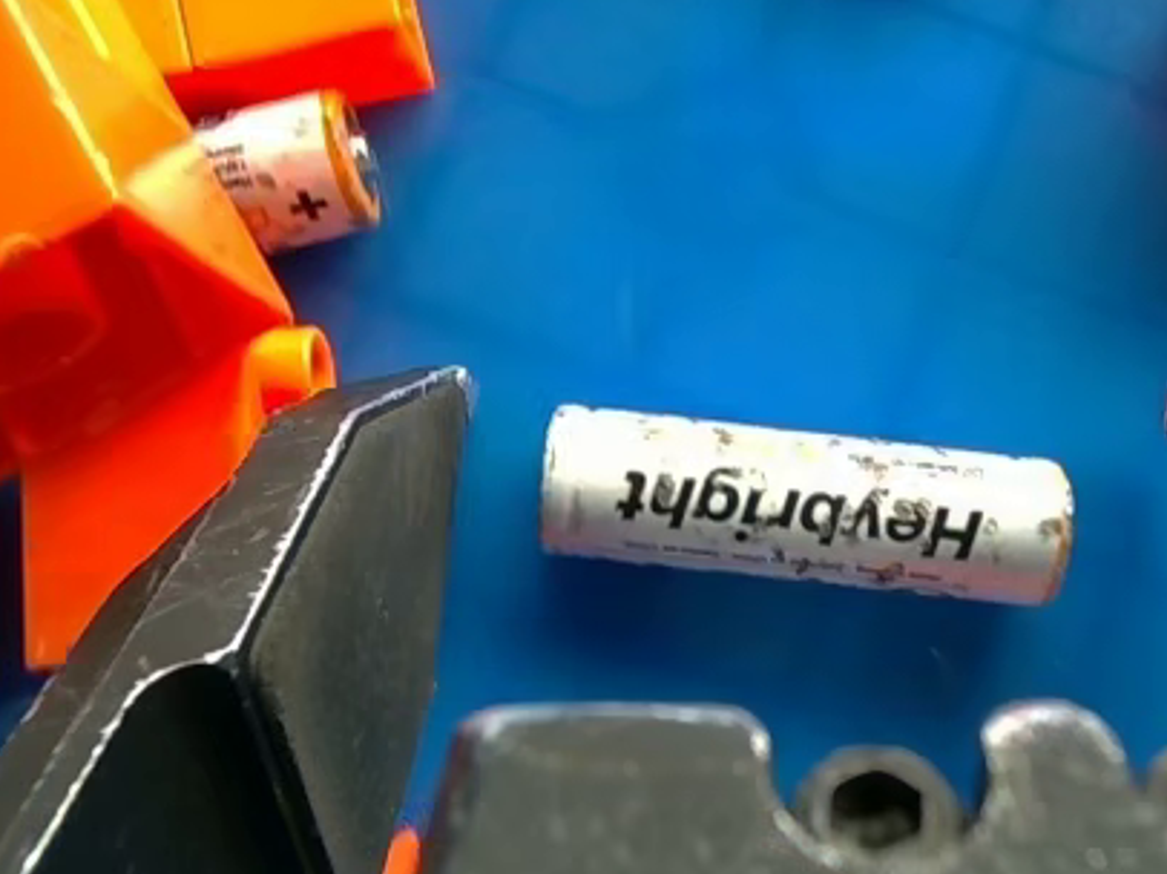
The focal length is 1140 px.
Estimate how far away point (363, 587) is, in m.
0.077
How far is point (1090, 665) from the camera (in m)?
0.116
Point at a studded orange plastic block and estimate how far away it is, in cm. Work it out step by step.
Position in the image: (102, 501)
Edges: (24, 584), (268, 332)
Span in the image = √((268 - 24)² + (584 - 332)²) = 351 px
Real span ≈ 3.0 cm
Depth = focal length × real span / span in the image = 1140 × 3.0 / 351 = 9.7 cm
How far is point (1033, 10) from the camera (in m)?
0.131
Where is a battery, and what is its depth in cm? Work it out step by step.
Position in the image: (656, 490)
Edges: (545, 477), (1070, 535)
Span in the image = √((1070 - 545)² + (535 - 477)²) = 528 px
Real span ≈ 4.9 cm
Depth = focal length × real span / span in the image = 1140 × 4.9 / 528 = 10.6 cm
